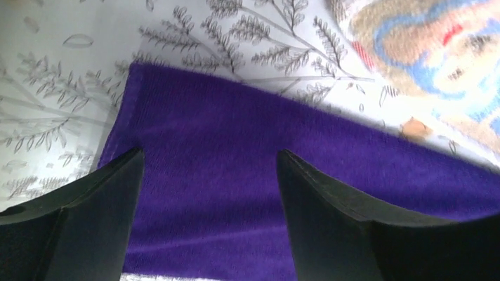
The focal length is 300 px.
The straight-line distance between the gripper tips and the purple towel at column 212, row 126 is 1.4 cm.
